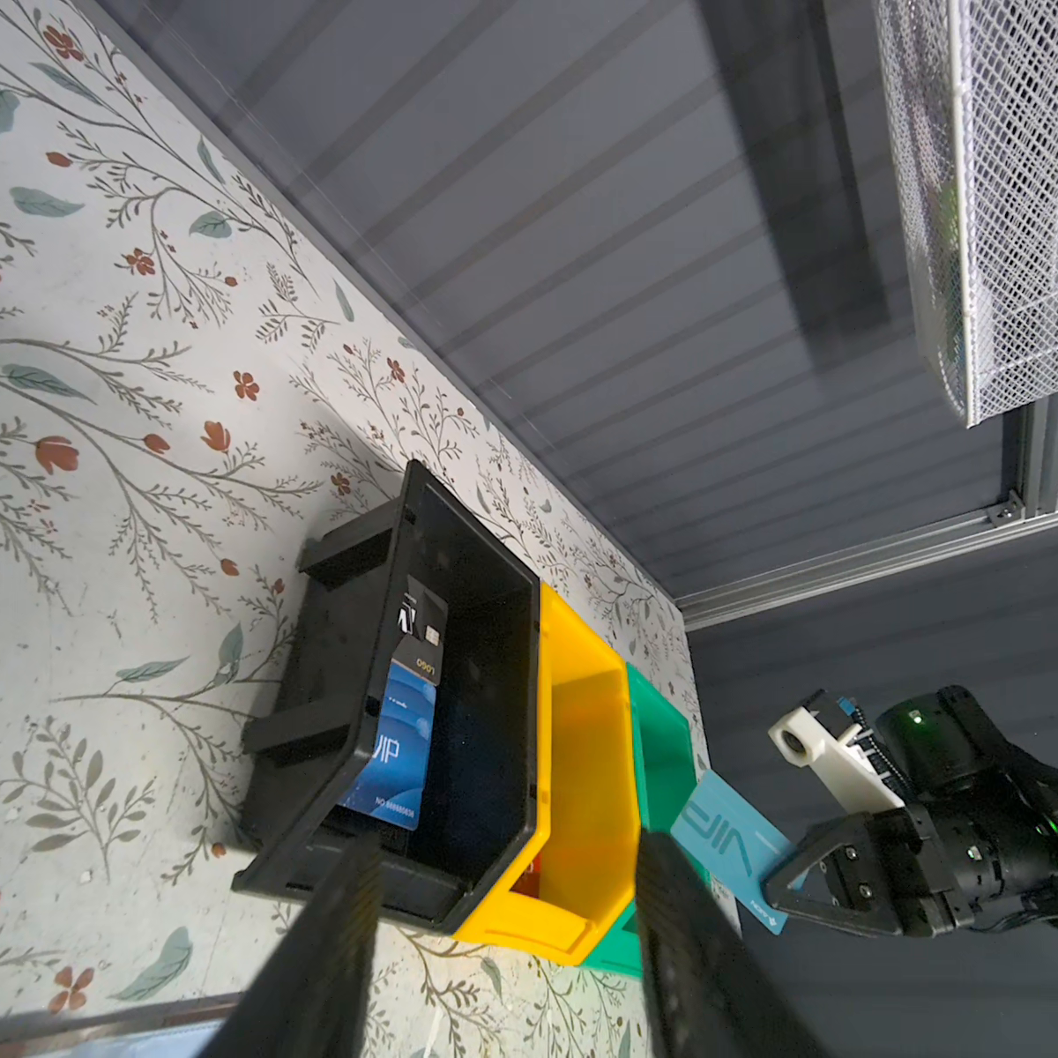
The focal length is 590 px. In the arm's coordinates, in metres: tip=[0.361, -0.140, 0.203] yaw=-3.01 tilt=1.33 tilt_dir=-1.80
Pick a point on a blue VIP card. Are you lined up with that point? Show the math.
Blue VIP card: at (384, 795)
Where the gripper would land if lowered straight down: (2, 944)
Error right in the picture ≈ 0.129 m
Error up in the picture ≈ 0.066 m
Picture right, in the arm's axes = (cos(yaw), sin(yaw)) = (cos(-3.01), sin(-3.01)) = (-0.991, -0.131)
Picture up, in the arm's axes = (-sin(yaw), cos(yaw)) = (0.131, -0.991)
Move = error right × picture right + error up × picture up = 0.129 × (-0.991, -0.131) + 0.066 × (0.131, -0.991) = (-0.119, -0.082) m
Goal = tip + move = (0.361, -0.140) + (-0.119, -0.082) = (0.242, -0.222) m
Length of the move = √((-0.119)² + (-0.082)²) = 0.145 m
Lined up (within 0.02 m)? 0.145 ≥ 0.02, so no
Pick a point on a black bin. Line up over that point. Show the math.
Black bin: at (461, 813)
Where the gripper would land if lowered straight down: (2, 944)
Error right in the picture ≈ 0.168 m
Error up in the picture ≈ 0.064 m
Picture right, in the arm's axes = (cos(yaw), sin(yaw)) = (cos(-3.01), sin(-3.01)) = (-0.991, -0.131)
Picture up, in the arm's axes = (-sin(yaw), cos(yaw)) = (0.131, -0.991)
Move = error right × picture right + error up × picture up = 0.168 × (-0.991, -0.131) + 0.064 × (0.131, -0.991) = (-0.158, -0.085) m
Goal = tip + move = (0.361, -0.140) + (-0.158, -0.085) = (0.203, -0.225) m
Length of the move = √((-0.158)² + (-0.085)²) = 0.179 m
Lined up to begin with (within 0.02 m)? 0.179 ≥ 0.02, so no
